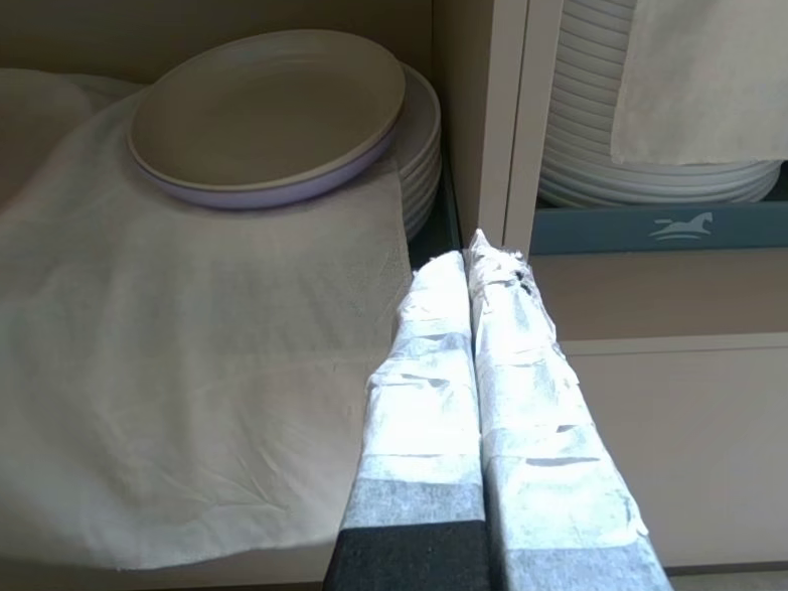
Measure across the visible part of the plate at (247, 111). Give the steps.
Physical size ≈ 18.3 cm
Edges: (134, 117), (400, 105)
Apparent size = √((400 − 134)² + (117 − 105)²) = 266 px
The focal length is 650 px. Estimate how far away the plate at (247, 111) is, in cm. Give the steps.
Distance from the camera = focal length × physical size / apparent size = 650 × 18.3 / 266 = 44.7 cm
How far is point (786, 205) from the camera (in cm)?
45.4
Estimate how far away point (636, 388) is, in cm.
44.7
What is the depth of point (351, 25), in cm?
59.4
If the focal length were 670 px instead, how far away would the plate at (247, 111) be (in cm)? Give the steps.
Distance from the camera = focal length × physical size / apparent size = 670 × 18.3 / 266 = 46.1 cm
